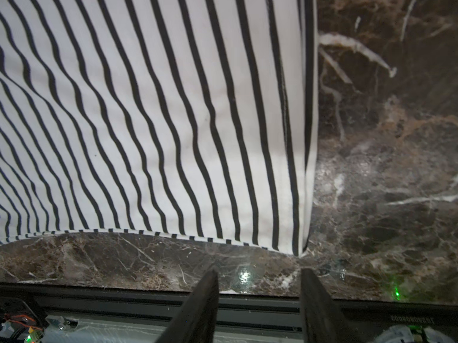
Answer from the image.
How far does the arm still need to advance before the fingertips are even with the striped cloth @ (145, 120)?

0.097 metres

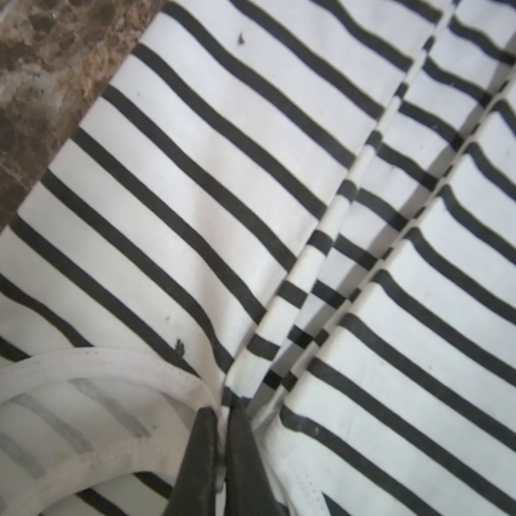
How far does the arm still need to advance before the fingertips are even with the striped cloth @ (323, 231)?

0.031 metres

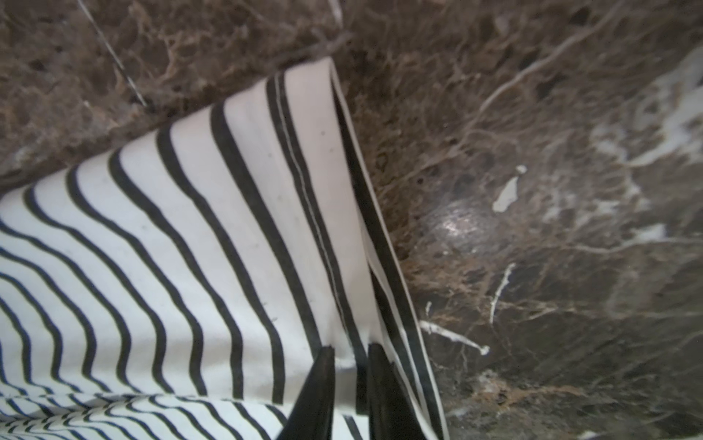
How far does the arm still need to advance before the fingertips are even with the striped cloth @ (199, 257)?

0.008 metres

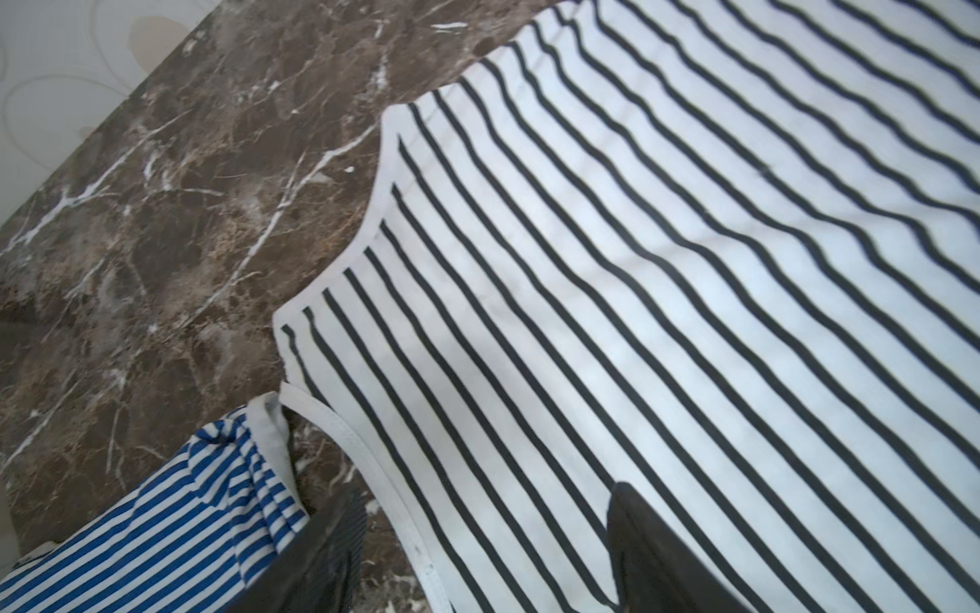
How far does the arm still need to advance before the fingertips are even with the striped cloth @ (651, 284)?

0.108 metres

